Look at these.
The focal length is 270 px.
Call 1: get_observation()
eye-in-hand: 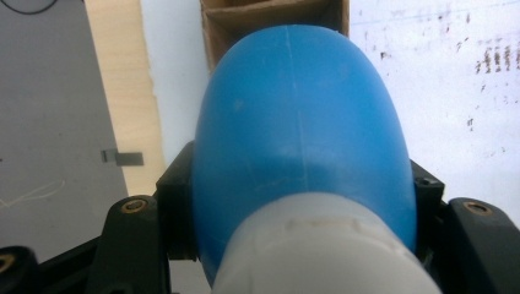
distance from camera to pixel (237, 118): 74mm
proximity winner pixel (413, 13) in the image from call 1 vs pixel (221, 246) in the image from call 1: pixel (221, 246) in the image from call 1
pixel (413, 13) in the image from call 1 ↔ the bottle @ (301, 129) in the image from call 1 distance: 341mm
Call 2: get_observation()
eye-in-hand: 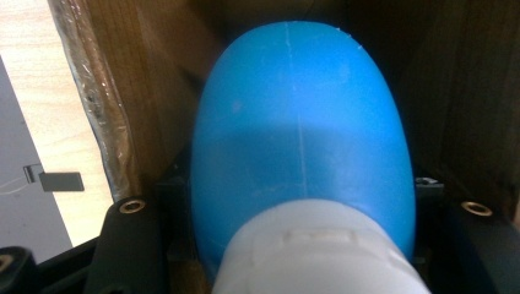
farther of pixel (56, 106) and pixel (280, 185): pixel (56, 106)
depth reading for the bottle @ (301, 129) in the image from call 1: 69mm
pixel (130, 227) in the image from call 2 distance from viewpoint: 65mm
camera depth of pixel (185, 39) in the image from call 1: 352mm
